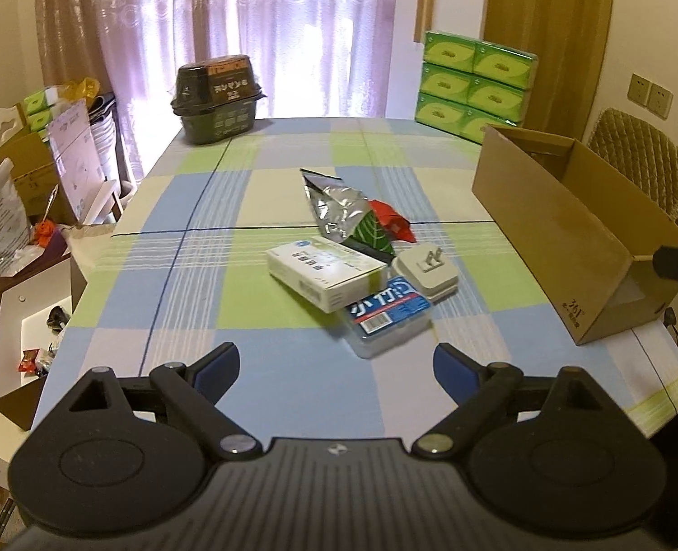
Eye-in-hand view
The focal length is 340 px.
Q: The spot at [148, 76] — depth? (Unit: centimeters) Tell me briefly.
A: 121.2 centimeters.
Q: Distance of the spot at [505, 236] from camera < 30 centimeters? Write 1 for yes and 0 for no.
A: 0
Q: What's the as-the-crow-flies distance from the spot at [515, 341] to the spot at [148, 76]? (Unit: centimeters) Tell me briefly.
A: The distance is about 173.6 centimeters.
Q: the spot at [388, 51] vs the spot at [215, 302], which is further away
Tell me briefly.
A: The spot at [388, 51] is deeper.
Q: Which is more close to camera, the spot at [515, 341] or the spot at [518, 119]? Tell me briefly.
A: the spot at [515, 341]
